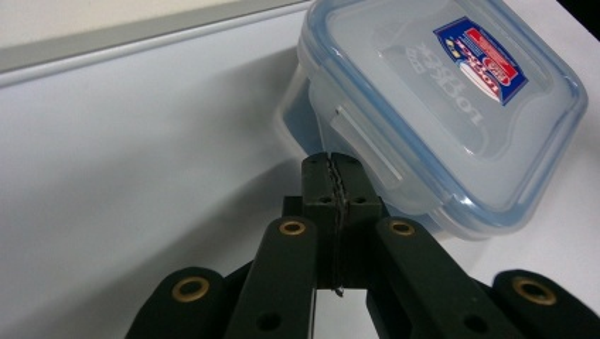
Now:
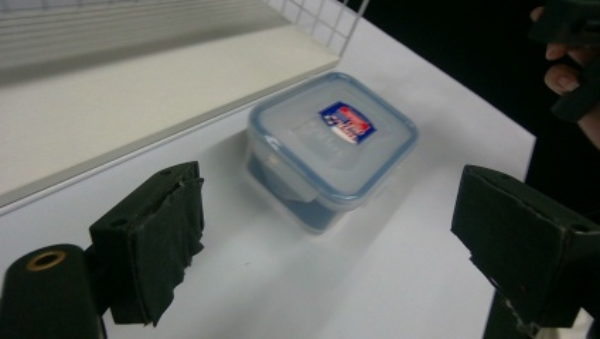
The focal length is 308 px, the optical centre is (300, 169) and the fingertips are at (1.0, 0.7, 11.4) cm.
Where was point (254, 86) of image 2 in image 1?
out of view
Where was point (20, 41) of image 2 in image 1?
out of view
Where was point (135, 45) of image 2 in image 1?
out of view
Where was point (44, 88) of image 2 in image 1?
out of view
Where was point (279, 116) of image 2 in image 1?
[363, 23]
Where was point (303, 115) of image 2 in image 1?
[407, 29]
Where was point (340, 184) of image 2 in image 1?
[479, 189]
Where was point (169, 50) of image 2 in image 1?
out of view
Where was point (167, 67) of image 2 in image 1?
out of view
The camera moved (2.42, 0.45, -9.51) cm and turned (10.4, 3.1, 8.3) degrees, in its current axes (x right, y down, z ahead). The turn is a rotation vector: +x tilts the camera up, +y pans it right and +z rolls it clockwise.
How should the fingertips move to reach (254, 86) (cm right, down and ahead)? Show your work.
In image 1: out of view, so can't triangulate
Estimated depth ≈ 27.6 cm
Right of the camera = (x − centre x) × depth / focal length = (254 − 300) × 27.6 / 308 = -4.1 cm
Down from the camera = (y − centre y) × depth / focal length = (86 − 169) × 27.6 / 308 = -7.4 cm
Offset = (right, down, depth) − fingertips = (-4.1, -7.4, 27.6) − (1.0, 0.7, 11.4) = (-5.1, -8.1, 16.2) cm
Between the fingers? no
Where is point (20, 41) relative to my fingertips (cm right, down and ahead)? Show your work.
In image 1: out of view, so can't triangulate
Estimated depth ≈ 21.7 cm
Right of the camera ≈ -19.9 cm
Down from the camera ≈ -9.1 cm
Offset = (right, down, depth) − fingertips = (-19.9, -9.1, 21.7) − (1.0, 0.7, 11.4) = (-20.9, -9.8, 10.3) cm
Between the fingers? no
